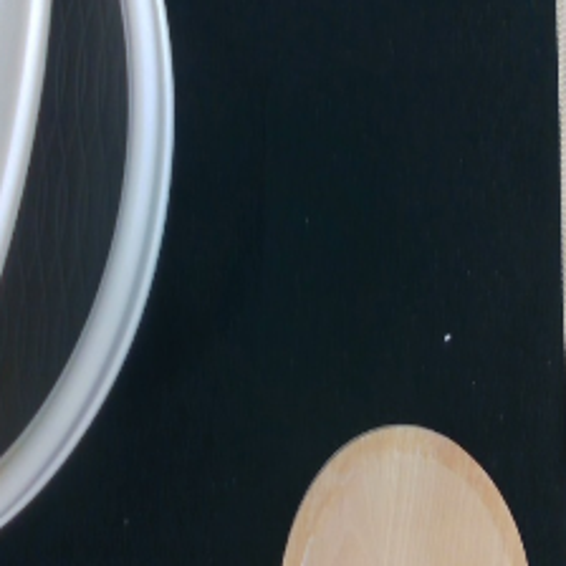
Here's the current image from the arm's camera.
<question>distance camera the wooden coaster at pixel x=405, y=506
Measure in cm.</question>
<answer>30.9 cm</answer>
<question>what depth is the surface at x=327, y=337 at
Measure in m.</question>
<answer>0.315 m</answer>
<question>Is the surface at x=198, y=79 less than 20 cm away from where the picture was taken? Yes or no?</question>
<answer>no</answer>
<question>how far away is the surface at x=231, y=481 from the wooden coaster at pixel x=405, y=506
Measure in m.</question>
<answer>0.087 m</answer>
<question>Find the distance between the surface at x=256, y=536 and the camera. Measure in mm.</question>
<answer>313 mm</answer>
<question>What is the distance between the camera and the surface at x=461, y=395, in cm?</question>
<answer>31.5 cm</answer>
